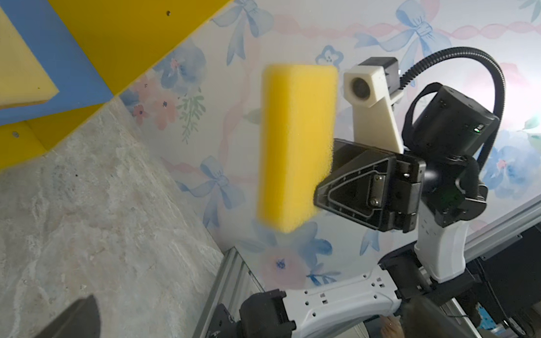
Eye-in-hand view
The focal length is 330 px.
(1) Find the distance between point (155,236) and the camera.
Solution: 615 mm.
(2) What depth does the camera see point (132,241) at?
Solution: 553 mm.
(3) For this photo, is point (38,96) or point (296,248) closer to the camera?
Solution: Point (38,96).
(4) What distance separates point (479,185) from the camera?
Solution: 394 mm.
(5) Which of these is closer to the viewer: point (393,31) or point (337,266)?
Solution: Point (393,31).
